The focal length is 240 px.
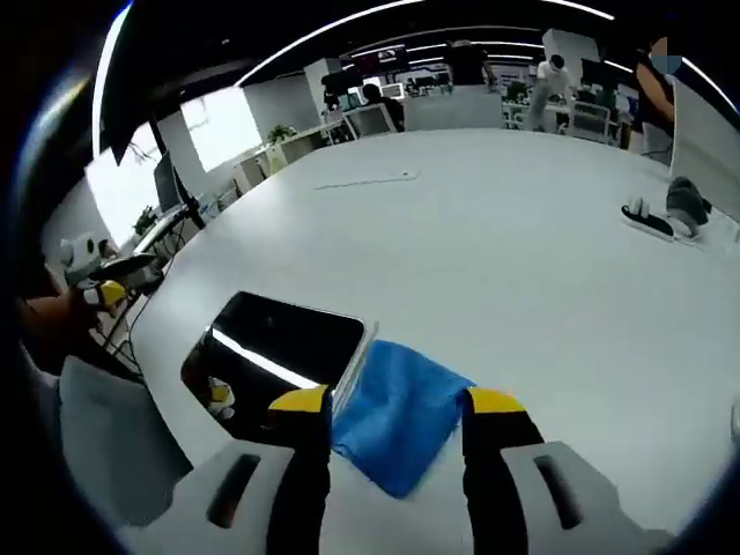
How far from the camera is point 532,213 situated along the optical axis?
0.307 metres

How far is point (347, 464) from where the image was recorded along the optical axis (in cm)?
13.5

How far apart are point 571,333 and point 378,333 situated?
0.583ft

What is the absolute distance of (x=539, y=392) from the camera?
14.0 cm

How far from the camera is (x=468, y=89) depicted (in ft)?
5.225

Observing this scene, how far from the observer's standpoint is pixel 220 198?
151.70 inches

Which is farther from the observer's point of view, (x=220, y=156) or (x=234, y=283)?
(x=220, y=156)

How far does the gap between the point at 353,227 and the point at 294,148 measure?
3.905 metres

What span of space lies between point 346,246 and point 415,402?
0.242 metres

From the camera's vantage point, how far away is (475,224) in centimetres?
31.2

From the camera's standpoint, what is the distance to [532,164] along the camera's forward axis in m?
0.458

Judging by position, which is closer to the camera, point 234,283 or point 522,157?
point 234,283

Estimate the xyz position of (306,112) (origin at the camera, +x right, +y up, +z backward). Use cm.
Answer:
(-195.4, 436.4, -494.1)

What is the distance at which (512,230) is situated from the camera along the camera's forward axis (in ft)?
0.938

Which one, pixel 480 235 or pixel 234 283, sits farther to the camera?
pixel 234 283

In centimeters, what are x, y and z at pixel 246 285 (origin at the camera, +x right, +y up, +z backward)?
(-20.7, -0.4, -33.0)

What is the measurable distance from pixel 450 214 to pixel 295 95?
6.624 metres

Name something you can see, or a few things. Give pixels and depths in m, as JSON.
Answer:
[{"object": "blue cleaning cloth", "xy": [397, 407], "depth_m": 0.146}, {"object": "white tabletop", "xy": [497, 266], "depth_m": 0.245}]
